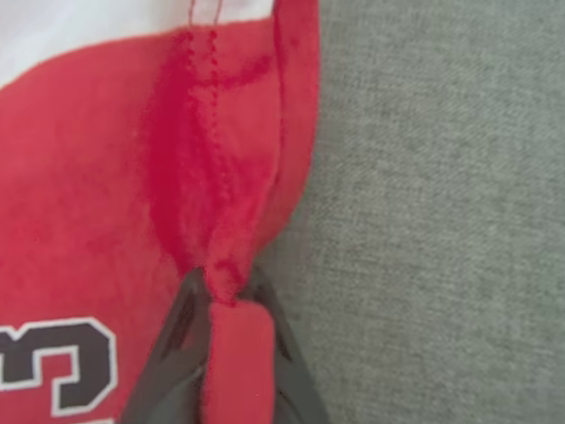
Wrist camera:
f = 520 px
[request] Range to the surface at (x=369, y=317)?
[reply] I'd estimate 0.093 m.
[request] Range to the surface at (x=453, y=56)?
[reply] I'd estimate 0.112 m.
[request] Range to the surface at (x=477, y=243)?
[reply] I'd estimate 0.097 m.
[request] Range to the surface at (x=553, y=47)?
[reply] I'd estimate 0.113 m.
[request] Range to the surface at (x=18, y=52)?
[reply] I'd estimate 0.107 m.
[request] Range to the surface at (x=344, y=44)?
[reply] I'd estimate 0.114 m.
